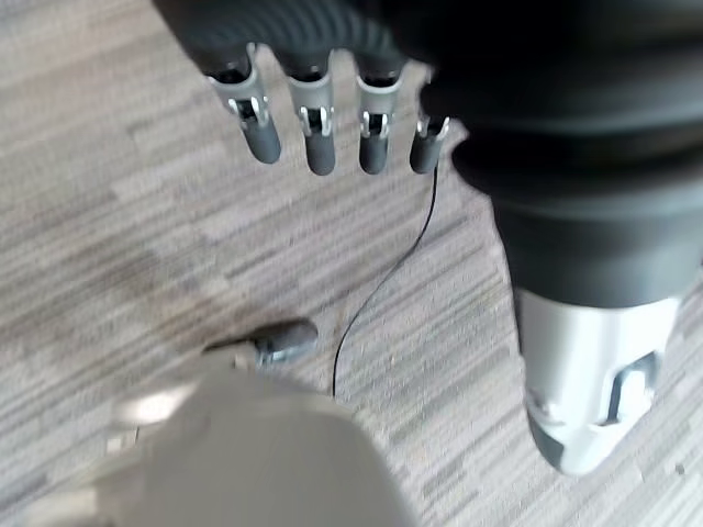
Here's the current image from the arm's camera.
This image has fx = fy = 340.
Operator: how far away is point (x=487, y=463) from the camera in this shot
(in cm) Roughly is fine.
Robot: It's about 71 cm away.
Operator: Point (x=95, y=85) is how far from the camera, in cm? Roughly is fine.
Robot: Estimated at 53 cm.
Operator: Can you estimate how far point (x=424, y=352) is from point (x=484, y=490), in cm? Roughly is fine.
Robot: Around 32 cm.
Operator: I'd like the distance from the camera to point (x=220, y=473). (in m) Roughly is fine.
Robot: It's 0.17 m away.
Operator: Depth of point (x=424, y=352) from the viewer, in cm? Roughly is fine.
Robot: I'd estimate 67 cm.
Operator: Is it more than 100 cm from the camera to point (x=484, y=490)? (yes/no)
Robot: No
